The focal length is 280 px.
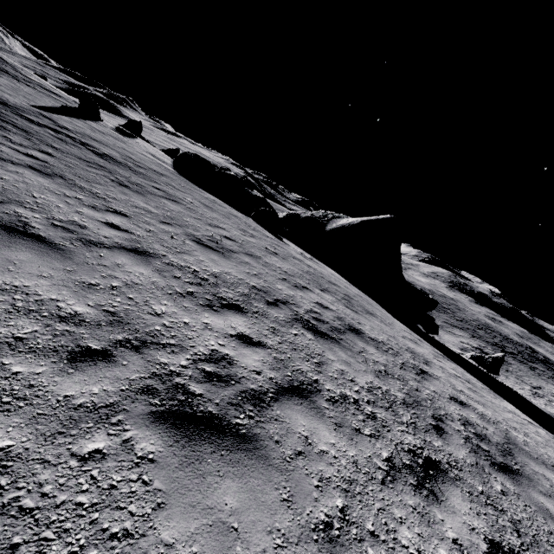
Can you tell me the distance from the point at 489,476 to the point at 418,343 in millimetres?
7637

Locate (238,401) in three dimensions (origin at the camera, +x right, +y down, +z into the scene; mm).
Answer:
(-472, 1522, 3395)

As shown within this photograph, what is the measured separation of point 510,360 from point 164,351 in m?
58.7

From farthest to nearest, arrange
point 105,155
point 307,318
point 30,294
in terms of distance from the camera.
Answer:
1. point 105,155
2. point 307,318
3. point 30,294

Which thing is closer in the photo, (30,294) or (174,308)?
(30,294)

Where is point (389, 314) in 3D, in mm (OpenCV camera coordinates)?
(6032, 2026, 14906)

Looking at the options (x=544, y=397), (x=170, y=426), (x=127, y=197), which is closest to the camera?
(x=170, y=426)

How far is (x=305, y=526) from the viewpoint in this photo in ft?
8.09

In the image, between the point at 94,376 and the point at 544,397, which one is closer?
the point at 94,376

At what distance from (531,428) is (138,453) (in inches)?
445

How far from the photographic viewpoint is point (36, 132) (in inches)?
398

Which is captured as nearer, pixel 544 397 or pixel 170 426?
pixel 170 426

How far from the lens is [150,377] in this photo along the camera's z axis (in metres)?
3.09

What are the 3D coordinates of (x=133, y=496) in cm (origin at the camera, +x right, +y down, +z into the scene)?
(-108, 165, 208)

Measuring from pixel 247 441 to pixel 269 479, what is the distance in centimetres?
42

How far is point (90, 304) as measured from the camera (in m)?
3.67

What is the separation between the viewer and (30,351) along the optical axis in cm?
271

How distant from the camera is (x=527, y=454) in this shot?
6.08 meters

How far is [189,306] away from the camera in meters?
4.78

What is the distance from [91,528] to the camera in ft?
5.99

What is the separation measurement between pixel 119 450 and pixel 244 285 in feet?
15.4

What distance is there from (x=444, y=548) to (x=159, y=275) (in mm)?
5433

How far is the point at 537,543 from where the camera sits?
3.71m
